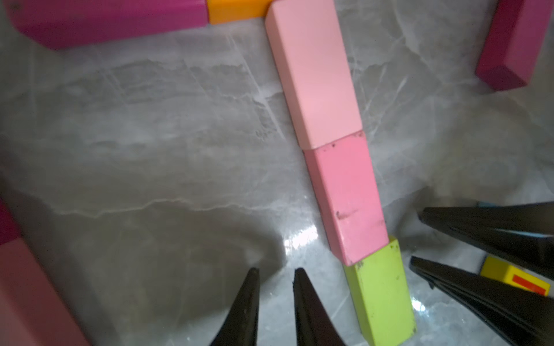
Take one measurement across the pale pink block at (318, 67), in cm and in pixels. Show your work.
Real size ≈ 3.2 cm
Endpoints: (280, 78), (347, 60)
Apparent size = √((347 − 280)² + (78 − 60)²) = 69 px
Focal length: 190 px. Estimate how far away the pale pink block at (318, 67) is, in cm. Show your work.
Distance = focal length × real size / apparent size = 190 × 3.2 / 69 = 8.8 cm
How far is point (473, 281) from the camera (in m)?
0.09
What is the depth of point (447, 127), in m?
0.13
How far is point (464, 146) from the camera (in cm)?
13.6
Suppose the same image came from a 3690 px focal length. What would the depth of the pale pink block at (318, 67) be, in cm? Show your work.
Distance = focal length × real size / apparent size = 3690 × 3.2 / 69 = 171.1 cm
